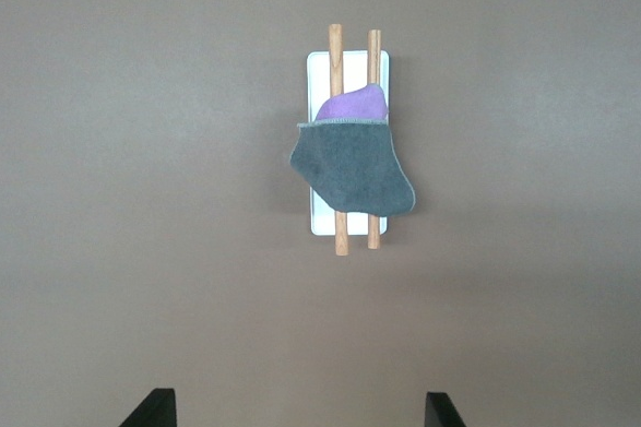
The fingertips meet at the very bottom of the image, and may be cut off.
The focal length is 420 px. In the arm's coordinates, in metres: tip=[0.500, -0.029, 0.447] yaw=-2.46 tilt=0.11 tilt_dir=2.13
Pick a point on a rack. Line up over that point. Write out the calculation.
Rack: pixel (341, 241)
Where the gripper would land: (325, 236)
Offset right in the image ≈ 0.020 m
Offset up in the image ≈ 0.013 m
Image right, in the arm's axes = (cos(yaw), sin(yaw)) = (cos(-2.46), sin(-2.46)) = (-0.777, -0.630)
Image up, in the arm's axes = (-sin(yaw), cos(yaw)) = (0.630, -0.777)
Move = offset right * image right + offset up * image up = 0.020 * (-0.777, -0.630) + 0.013 * (0.630, -0.777) = (-0.007, -0.023) m
New position = tip + move = (0.500, -0.029) + (-0.007, -0.023) = (0.493, -0.052) m
Distance to move = sqrt((-0.007)^2 + (-0.023)^2) = 0.024 m
Lined up before moving (within 0.02 m)? 0.024 >= 0.02, so no
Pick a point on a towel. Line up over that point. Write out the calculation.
Towel: pixel (352, 163)
Where the gripper would land: (325, 236)
Offset right in the image ≈ 0.034 m
Offset up in the image ≈ 0.100 m
Image right, in the arm's axes = (cos(yaw), sin(yaw)) = (cos(-2.46), sin(-2.46)) = (-0.777, -0.630)
Image up, in the arm's axes = (-sin(yaw), cos(yaw)) = (0.630, -0.777)
Move = offset right * image right + offset up * image up = 0.034 * (-0.777, -0.630) + 0.100 * (0.630, -0.777) = (0.037, -0.099) m
New position = tip + move = (0.500, -0.029) + (0.037, -0.099) = (0.537, -0.128) m
Distance to move = sqrt(0.037^2 + (-0.099)^2) = 0.106 m
Lined up before moving (within 0.02 m)? 0.106 >= 0.02, so no
